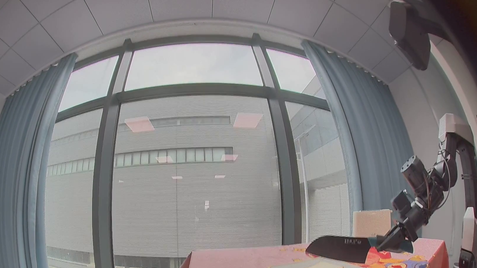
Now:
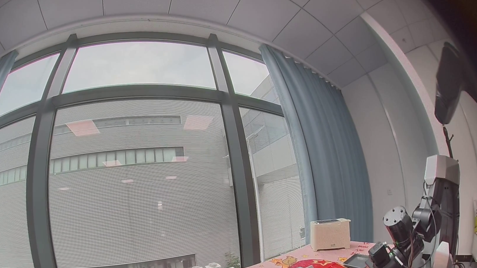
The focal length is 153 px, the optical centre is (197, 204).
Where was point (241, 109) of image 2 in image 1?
[287, 104]
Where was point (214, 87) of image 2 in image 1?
[261, 84]
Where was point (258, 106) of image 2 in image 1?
[303, 100]
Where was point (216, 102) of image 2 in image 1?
[263, 97]
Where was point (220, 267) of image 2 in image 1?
hidden
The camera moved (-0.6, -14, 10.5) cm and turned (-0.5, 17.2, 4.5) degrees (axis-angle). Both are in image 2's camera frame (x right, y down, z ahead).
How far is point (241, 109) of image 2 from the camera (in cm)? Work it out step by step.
Match in image 1: (287, 104)
Lens distortion: too large to triangulate
Depth ~ 121.8 cm
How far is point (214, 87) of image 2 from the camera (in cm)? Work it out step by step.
Match in image 1: (261, 84)
Lens distortion: too large to triangulate
Depth ~ 121.4 cm
